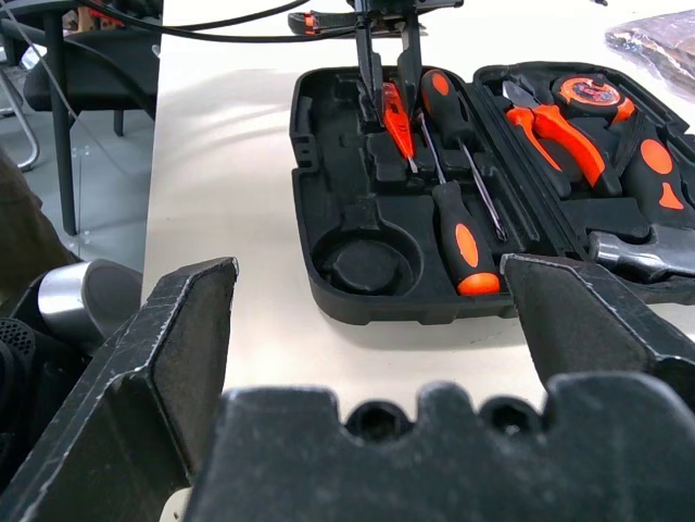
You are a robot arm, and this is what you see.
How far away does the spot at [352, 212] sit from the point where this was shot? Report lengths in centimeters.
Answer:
approx. 25.9 cm
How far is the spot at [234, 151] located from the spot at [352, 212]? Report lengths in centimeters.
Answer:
approx. 12.2 cm
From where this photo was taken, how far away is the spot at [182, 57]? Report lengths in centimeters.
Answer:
approx. 43.0 cm
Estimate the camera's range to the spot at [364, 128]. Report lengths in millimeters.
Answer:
approx. 327 mm
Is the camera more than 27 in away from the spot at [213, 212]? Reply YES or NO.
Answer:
NO
